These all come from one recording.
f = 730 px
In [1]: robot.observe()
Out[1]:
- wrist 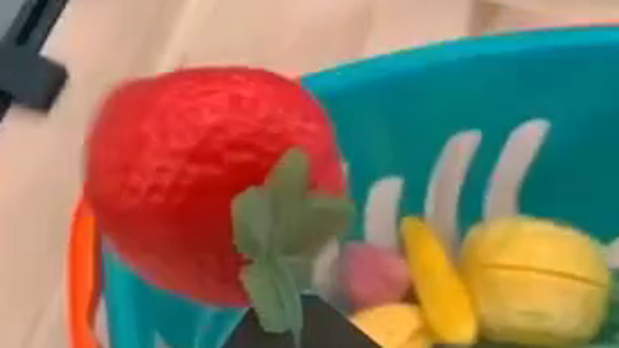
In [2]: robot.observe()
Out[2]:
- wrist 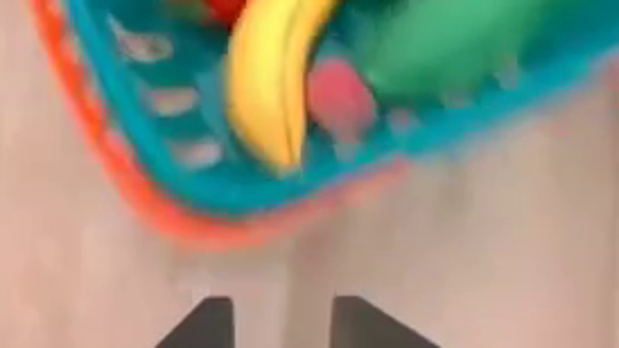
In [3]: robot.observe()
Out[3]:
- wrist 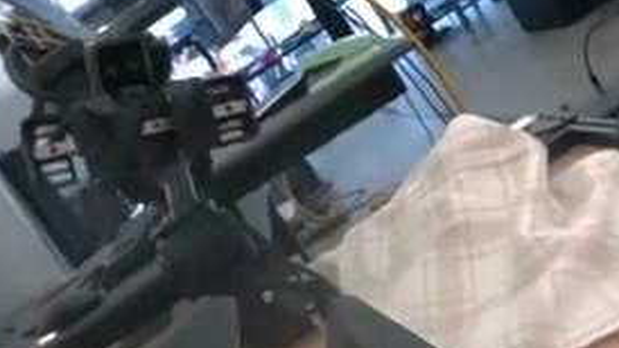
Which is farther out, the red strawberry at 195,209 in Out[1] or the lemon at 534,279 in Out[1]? the lemon
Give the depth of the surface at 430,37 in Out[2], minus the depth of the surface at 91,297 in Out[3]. -81.6 centimetres
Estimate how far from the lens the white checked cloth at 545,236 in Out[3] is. 53.7 centimetres
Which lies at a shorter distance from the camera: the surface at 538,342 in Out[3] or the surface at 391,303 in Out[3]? the surface at 538,342 in Out[3]
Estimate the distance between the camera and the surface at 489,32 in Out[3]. 566.9 centimetres
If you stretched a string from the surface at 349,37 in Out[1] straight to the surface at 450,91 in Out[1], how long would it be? 13.1 centimetres
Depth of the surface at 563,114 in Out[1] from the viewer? 27.4 centimetres
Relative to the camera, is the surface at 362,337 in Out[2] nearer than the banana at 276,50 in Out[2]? yes
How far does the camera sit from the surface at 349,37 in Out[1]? 37.3 centimetres
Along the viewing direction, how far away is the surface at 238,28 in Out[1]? 36.8 centimetres
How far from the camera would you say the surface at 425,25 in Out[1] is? 38.1 centimetres
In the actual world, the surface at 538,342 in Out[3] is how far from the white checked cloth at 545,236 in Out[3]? 9.1 centimetres
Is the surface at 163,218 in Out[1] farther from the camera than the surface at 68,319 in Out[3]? no
